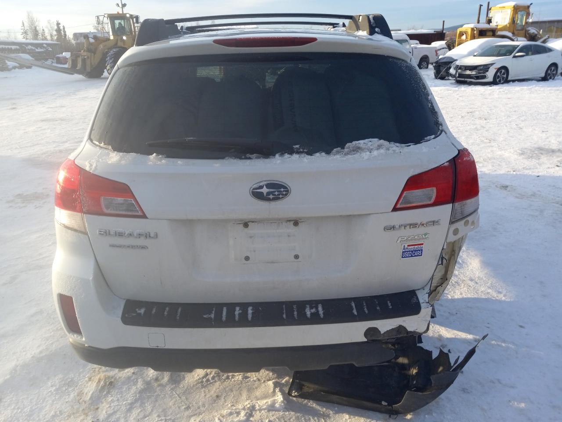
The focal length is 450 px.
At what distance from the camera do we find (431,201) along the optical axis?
2.08 m

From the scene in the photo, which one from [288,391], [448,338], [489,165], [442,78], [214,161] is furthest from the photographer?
[442,78]

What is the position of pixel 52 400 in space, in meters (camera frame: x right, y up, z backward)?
(-1.29, -1.07, -2.55)

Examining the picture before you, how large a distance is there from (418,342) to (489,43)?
22.6 metres

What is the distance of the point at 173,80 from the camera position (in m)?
2.21

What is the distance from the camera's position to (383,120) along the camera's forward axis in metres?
2.19

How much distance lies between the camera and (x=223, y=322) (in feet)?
6.64

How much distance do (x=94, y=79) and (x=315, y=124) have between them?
89.3 feet

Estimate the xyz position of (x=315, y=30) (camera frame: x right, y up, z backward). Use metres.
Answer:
(0.24, 1.22, -3.06)

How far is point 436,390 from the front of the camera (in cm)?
230

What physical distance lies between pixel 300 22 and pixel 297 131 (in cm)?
261

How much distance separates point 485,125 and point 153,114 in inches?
350

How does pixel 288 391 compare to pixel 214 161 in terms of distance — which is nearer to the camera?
pixel 214 161

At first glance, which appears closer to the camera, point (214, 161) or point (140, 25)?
point (214, 161)

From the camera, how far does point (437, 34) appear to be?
46.4m

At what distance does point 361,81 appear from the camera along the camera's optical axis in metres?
2.24

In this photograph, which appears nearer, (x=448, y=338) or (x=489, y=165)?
(x=448, y=338)

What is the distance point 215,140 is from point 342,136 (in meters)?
0.59

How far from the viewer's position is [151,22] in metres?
2.93

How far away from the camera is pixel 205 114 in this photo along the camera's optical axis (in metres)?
2.16

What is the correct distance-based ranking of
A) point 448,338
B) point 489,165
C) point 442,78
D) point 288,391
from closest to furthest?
1. point 288,391
2. point 448,338
3. point 489,165
4. point 442,78

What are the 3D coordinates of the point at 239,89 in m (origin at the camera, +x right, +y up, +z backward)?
(-0.20, 0.59, -2.21)

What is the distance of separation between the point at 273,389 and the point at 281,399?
4.4 inches
